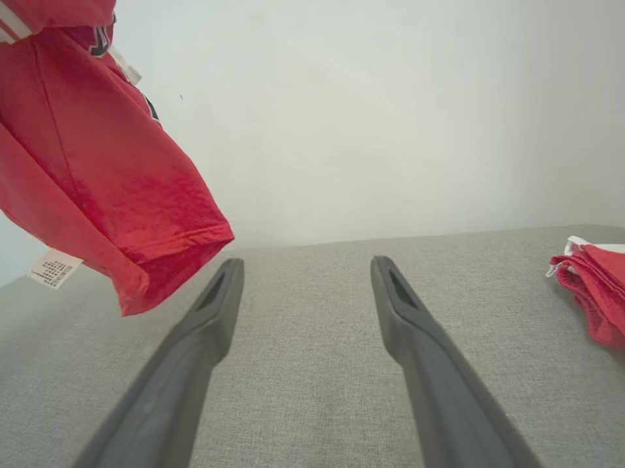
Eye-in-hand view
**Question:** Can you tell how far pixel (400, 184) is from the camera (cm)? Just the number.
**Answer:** 58.3

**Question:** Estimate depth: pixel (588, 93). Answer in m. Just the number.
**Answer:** 0.480

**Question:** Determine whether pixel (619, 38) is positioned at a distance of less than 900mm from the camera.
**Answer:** yes

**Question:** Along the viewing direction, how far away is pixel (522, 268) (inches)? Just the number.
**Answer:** 13.0

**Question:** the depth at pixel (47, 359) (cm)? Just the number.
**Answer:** 31.5

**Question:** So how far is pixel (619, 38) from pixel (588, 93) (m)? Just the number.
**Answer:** 0.080

